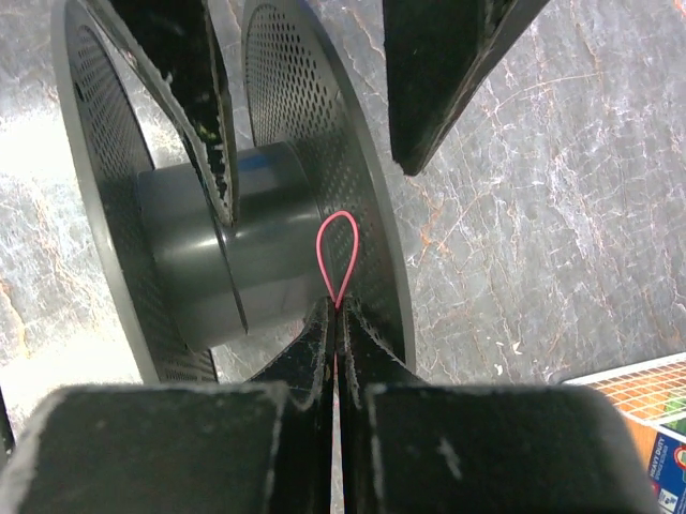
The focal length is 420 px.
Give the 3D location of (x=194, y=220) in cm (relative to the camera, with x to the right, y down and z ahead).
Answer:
(-5.1, -1.3, 14.6)

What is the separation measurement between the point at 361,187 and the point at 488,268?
26.7 cm

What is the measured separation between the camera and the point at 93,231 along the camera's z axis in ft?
0.282

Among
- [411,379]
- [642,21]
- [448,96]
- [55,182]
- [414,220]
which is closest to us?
[411,379]

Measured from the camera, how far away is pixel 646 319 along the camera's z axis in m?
0.410

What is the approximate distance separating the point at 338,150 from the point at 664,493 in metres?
0.475

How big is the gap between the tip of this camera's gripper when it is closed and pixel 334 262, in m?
0.017

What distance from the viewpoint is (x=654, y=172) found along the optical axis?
1.312ft

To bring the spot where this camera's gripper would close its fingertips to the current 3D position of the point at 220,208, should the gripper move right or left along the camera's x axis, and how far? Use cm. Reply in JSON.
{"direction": "left", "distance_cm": 3.1}

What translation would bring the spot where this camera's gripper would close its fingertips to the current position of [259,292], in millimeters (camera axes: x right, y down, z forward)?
(-28, -5, 9)

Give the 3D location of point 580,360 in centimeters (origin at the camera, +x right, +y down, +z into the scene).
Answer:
(22.3, 9.6, 38.8)

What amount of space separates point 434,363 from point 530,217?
0.149 meters

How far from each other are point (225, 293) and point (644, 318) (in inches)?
16.93

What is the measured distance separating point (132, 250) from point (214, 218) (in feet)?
0.148

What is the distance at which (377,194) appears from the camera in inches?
4.11

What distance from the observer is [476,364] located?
35.3cm

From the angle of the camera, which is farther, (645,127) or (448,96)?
(645,127)

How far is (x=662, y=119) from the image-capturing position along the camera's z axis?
39.8 cm

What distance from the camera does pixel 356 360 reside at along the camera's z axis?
0.091m

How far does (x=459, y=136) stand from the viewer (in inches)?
13.12

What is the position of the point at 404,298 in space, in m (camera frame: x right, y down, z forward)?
(0.017, 0.011, 0.109)

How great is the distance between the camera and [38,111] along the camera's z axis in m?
0.247

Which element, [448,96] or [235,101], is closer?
[448,96]

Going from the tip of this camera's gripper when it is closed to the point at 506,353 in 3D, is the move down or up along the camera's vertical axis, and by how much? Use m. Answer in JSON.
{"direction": "down", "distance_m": 0.065}

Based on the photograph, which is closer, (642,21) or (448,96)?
(448,96)

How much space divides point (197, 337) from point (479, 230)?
257 millimetres

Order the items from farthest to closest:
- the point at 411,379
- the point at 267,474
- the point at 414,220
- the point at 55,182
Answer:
1. the point at 414,220
2. the point at 55,182
3. the point at 411,379
4. the point at 267,474
